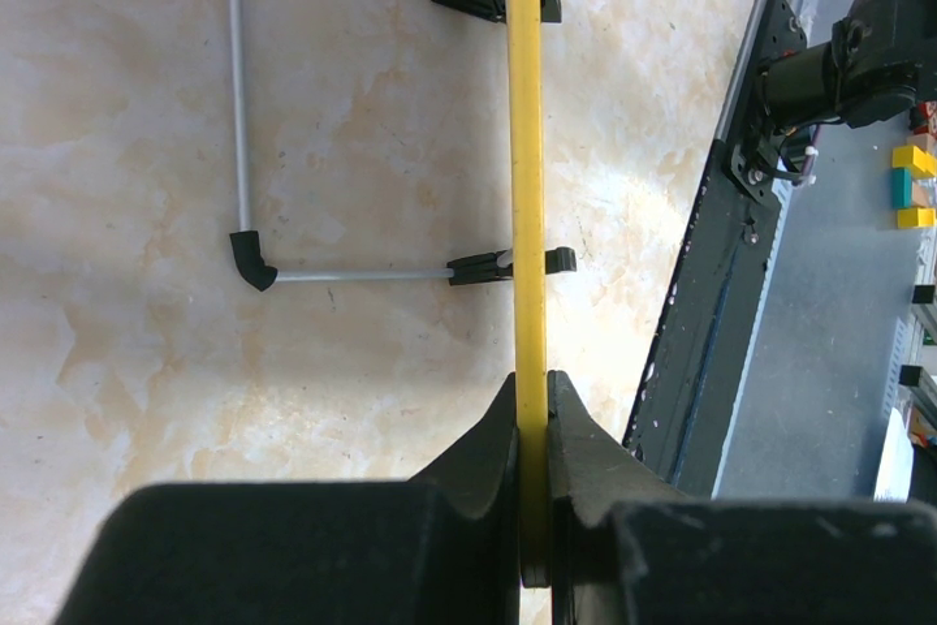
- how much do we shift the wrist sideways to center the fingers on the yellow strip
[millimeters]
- Left by 2 millimeters
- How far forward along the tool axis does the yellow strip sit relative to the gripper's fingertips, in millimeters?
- 11 millimeters
